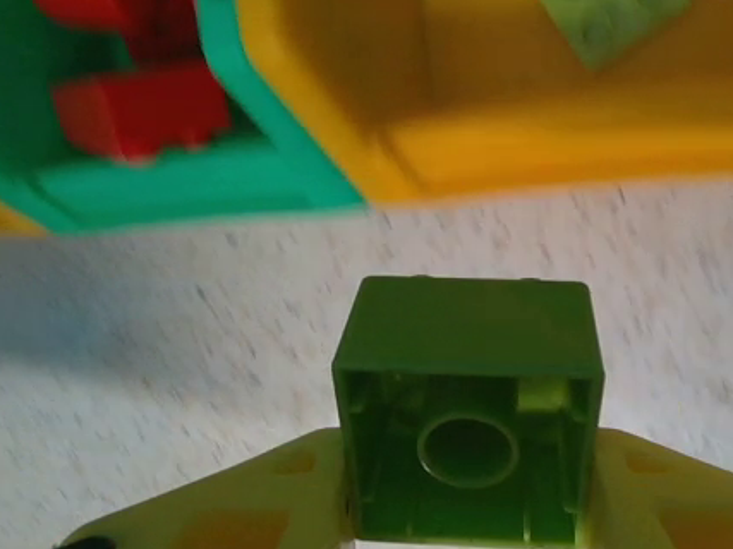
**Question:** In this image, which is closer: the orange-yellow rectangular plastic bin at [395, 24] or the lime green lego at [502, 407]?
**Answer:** the lime green lego

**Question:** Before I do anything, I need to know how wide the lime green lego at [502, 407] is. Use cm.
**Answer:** approx. 3.1cm

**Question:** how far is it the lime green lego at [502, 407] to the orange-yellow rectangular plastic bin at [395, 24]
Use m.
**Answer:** approx. 0.124m

